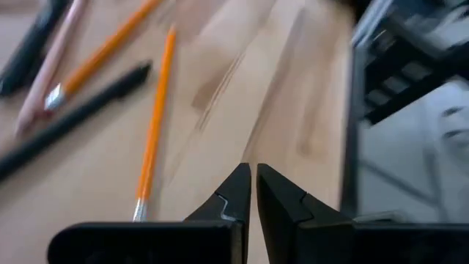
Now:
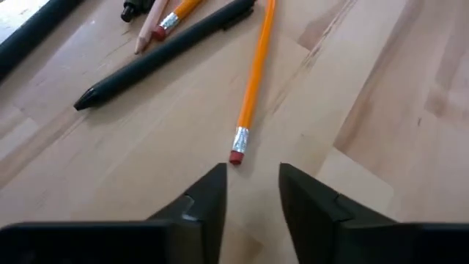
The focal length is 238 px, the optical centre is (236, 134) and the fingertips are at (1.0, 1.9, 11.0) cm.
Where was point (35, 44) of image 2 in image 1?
out of view
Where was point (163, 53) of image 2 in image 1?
[47, 136]
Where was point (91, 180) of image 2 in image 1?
out of view
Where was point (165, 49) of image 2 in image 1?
[50, 131]
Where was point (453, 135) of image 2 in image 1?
[317, 170]
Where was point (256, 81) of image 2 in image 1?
[152, 150]
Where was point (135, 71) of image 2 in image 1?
[13, 161]
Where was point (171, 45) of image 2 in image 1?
[57, 125]
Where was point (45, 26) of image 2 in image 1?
out of view
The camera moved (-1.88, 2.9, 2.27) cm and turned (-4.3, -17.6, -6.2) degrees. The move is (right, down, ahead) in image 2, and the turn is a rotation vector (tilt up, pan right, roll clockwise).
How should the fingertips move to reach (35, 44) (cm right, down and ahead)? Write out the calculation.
Match in image 1: out of view, so can't triangulate
Depth ~ 13.8 cm
Right of the camera ~ -11.8 cm
Down from the camera ~ -5.3 cm
Offset = (right, down, depth) - fingertips = (-11.8, -5.3, 13.8) - (1.0, 1.9, 11.0) = (-12.8, -7.2, 2.8) cm
Is that point where the fingertips would close? no
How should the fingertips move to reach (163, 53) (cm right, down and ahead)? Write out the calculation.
Match in image 1: (47, 136)
Lens distortion: small
Corrected for the turn = (47, 136) rotated by (4.3, 17.6, 6.2) degrees = (146, 105)
Disparity in y = 105 - 53 = 52 px
Pixels from centre = 105 - 134 = -29 px
Depth = (focal length * move down - pixels from centre * move ahead) / disparity = (238 * 2.9 - (-29) * 2.27) / 52 = (690.2 - (-65.83)) / 52 = 756.03 / 52 = 14.5 cm
Right of the camera = (x - centre x) * depth / focal length = (163 - 236) * 14.5 / 238 = -4.4 cm
Down from the camera = (y - centre y) * depth / focal length = (53 - 134) * 14.5 / 238 = -4.9 cm
Offset = (right, down, depth) - fingertips = (-4.4, -4.9, 14.5) - (1.0, 1.9, 11.0) = (-5.4, -6.8, 3.5) cm
Is that point where the fingertips would close? no
